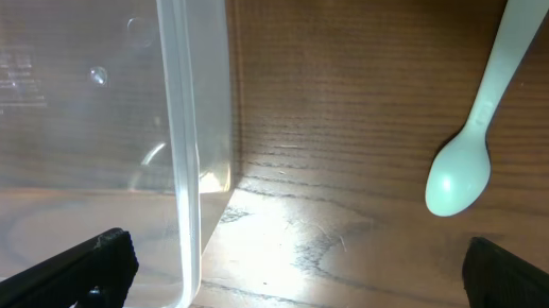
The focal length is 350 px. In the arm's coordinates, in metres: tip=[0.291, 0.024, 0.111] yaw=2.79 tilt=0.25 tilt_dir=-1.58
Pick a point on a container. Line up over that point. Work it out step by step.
Container: pixel (96, 93)
Where the gripper would land: (312, 152)
Offset right in the image ~ -0.140 m
Offset up in the image ~ 0.036 m
Image right, in the arm's axes = (cos(yaw), sin(yaw)) = (cos(2.79), sin(2.79)) = (-0.939, 0.344)
Image up, in the arm's axes = (-sin(yaw), cos(yaw)) = (-0.344, -0.939)
Move = offset right * image right + offset up * image up = -0.140 * (-0.939, 0.344) + 0.036 * (-0.344, -0.939) = (0.119, -0.082) m
New position = tip + move = (0.291, 0.024) + (0.119, -0.082) = (0.410, -0.058) m
Length of the move = sqrt(0.119**2 + (-0.082)**2) = 0.145 m
Lined up to begin with (within 0.02 m)? 0.145 >= 0.02, so no
